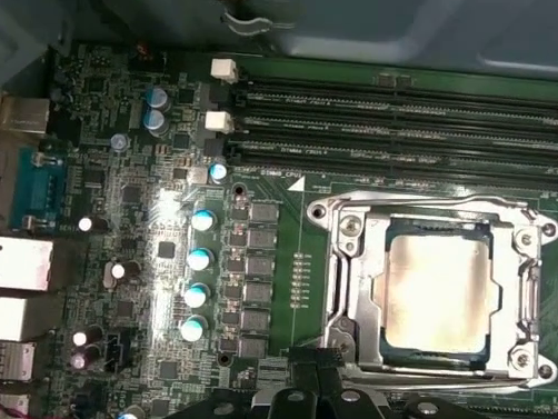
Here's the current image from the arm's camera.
Find the depth of the cpu seen at x=436, y=287.
A: 62 millimeters
B: 170 millimeters
C: 38 millimeters
D: 103 millimeters
=> B: 170 millimeters
Find the depth of the surface at x=301, y=30.
A: 1742 millimeters
B: 370 millimeters
C: 803 millimeters
D: 170 millimeters
=> D: 170 millimeters
Find the depth of the surface at x=442, y=180.
A: 542 millimeters
B: 179 millimeters
C: 311 millimeters
D: 103 millimeters
=> B: 179 millimeters
